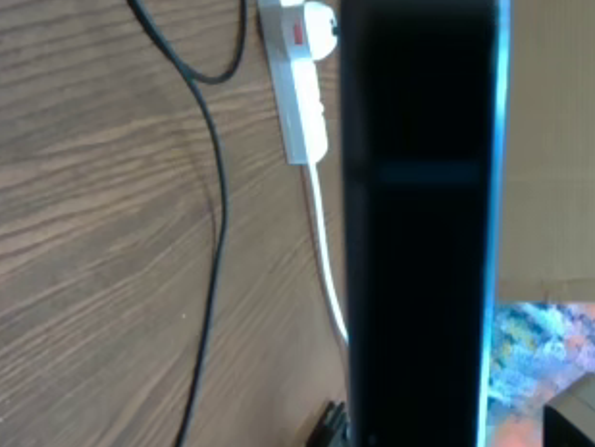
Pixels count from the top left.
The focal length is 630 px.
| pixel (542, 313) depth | 102.5 cm |
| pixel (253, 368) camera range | 56.6 cm |
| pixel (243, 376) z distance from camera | 55.1 cm |
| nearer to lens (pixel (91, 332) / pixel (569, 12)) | Pixel (91, 332) |
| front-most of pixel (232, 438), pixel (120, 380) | Pixel (120, 380) |
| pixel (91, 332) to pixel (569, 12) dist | 75.5 cm |
